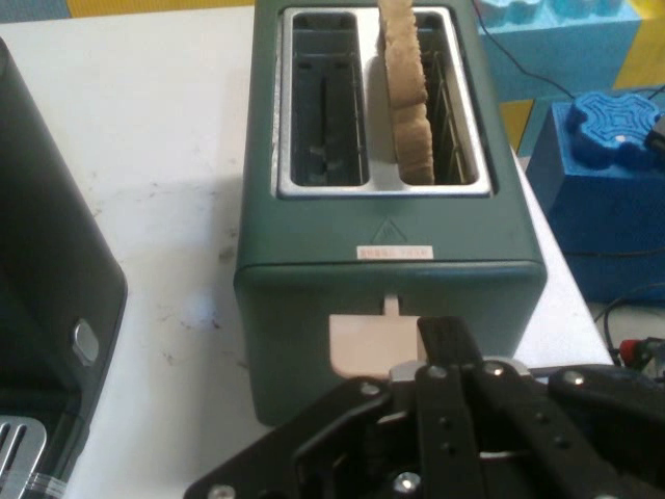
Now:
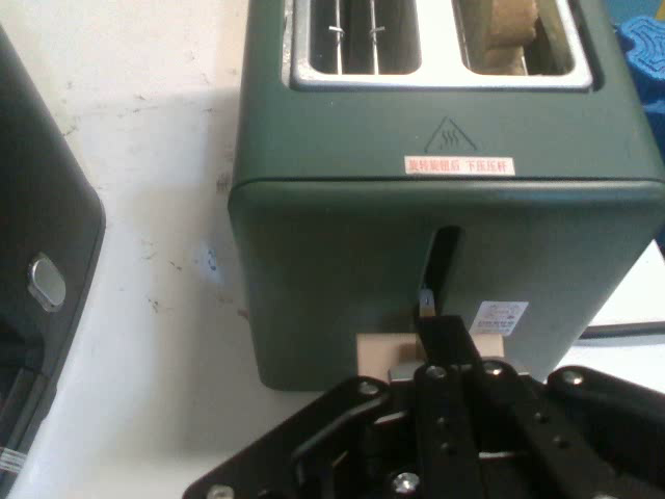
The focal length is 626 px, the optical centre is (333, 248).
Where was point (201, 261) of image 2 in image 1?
[206, 321]
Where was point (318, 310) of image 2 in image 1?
[301, 358]
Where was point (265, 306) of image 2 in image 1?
[260, 355]
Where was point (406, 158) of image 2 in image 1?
[358, 247]
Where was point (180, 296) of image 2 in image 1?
[190, 351]
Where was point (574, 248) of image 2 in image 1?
[482, 308]
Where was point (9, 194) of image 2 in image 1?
[61, 273]
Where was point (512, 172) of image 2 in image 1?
[431, 256]
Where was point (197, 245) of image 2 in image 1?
[204, 308]
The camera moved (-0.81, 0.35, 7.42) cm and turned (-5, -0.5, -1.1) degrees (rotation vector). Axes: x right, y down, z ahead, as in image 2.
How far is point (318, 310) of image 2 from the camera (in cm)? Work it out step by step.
In image 1: (301, 358)
Lens distortion: small
Without the rotation = (301, 358) rotated by (5, 0.5, 1.1) degrees = (305, 302)
Shift in x = 305 - 318 = -13 px
Pixels from centre = 305 - 333 = -28 px
Depth = (focal length · move right - pixels from centre · move ahead) / shift = (626 · (-0.81) - (-28) · 7.42) / (-13) = (-507.06 - (-207.76)) / (-13) = -299.3 / (-13) = 23.0 cm
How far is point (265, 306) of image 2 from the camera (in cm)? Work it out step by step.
In image 1: (260, 355)
Lens distortion: small
Without the rotation = (260, 355) rotated by (5, 0.5, 1.1) degrees = (265, 298)
Shift in y = 298 - 306 = -8 px, too small to triangulate
Depth by eye ≈ 22.3 cm
